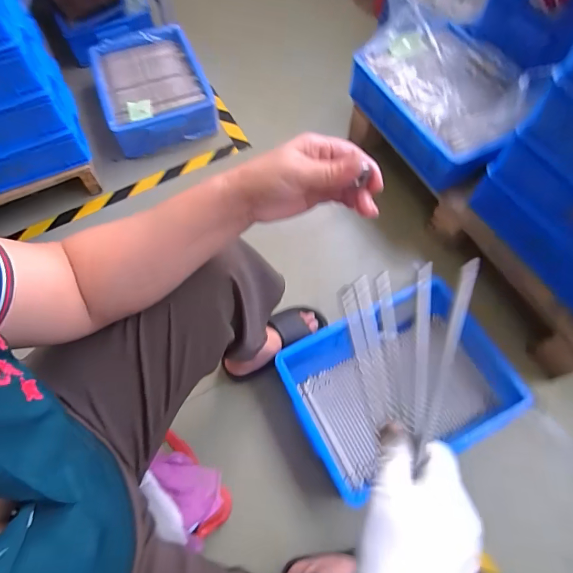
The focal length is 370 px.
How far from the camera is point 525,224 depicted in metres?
0.850

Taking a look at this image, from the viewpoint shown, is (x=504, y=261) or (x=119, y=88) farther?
(x=119, y=88)

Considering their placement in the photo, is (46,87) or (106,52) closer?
(46,87)

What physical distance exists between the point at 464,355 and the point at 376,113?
63.8cm

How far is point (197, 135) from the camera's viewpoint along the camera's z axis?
1176mm

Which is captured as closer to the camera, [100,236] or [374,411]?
[100,236]

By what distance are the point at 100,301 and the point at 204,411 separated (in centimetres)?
64.7

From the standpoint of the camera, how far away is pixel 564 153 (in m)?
0.689

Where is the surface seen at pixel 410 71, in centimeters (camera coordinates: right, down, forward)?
(30.1, -52.5, 95.2)

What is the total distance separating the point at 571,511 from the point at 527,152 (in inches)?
28.70

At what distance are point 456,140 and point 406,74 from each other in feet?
0.700

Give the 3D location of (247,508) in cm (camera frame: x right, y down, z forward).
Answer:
(-8.6, 47.6, 78.0)

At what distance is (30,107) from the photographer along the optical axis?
839mm

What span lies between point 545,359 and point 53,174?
1295 mm

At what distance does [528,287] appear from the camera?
2.823ft

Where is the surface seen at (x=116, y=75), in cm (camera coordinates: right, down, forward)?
(-56.4, -69.3, 122.5)

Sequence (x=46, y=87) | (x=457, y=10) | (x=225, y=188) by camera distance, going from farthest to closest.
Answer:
(x=457, y=10), (x=46, y=87), (x=225, y=188)

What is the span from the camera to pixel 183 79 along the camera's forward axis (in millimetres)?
1206

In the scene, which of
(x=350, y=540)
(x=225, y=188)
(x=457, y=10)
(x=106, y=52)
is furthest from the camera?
(x=106, y=52)

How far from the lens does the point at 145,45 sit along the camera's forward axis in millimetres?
1256

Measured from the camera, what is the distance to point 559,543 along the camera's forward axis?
76.0cm

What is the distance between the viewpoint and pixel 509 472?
33.15 inches

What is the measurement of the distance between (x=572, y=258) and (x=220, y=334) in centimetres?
75.7
